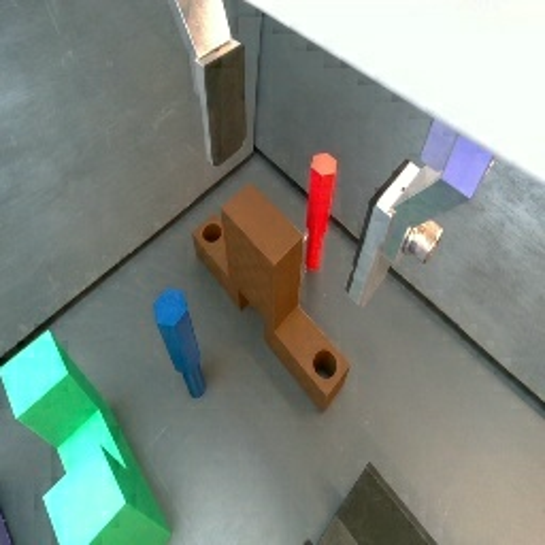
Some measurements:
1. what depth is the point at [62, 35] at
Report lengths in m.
Its depth is about 0.304 m.
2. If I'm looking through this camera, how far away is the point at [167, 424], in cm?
About 27.9 cm from the camera.
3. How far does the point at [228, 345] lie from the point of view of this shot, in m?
0.312 m or so.
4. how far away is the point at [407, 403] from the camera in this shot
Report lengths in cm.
Approximately 28.7 cm.
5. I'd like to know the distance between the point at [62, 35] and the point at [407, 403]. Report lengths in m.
Straight line: 0.398 m.
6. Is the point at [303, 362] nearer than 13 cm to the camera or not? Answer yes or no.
No.
